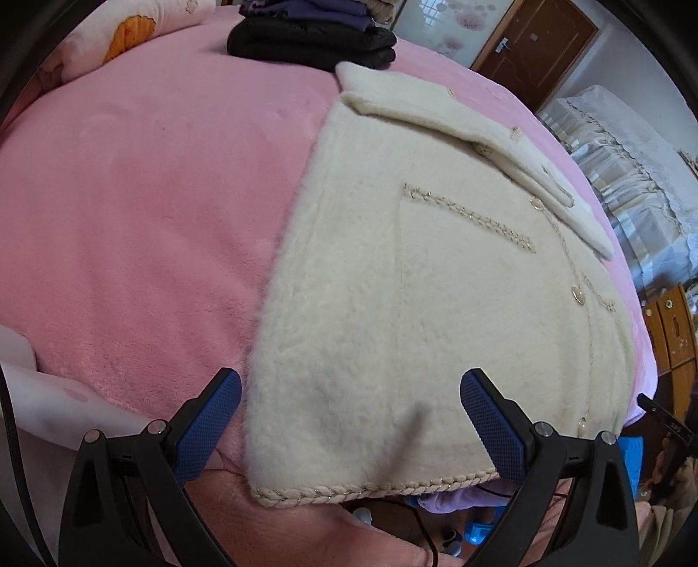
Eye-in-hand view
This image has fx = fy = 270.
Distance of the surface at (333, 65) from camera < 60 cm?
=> Yes
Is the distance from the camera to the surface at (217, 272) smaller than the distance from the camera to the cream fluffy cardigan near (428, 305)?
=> Yes
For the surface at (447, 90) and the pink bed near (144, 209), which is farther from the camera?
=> surface at (447, 90)
